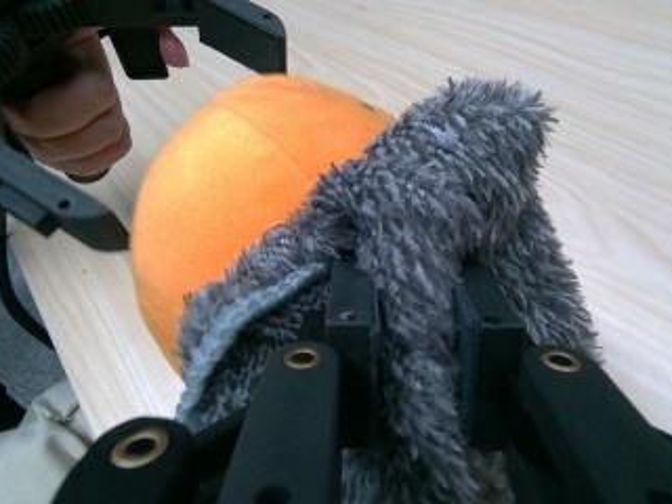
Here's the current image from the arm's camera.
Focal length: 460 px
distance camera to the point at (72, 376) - 237 mm.
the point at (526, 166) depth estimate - 89 mm.
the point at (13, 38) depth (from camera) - 160 mm.
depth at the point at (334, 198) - 91 mm.
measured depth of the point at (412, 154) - 87 mm.
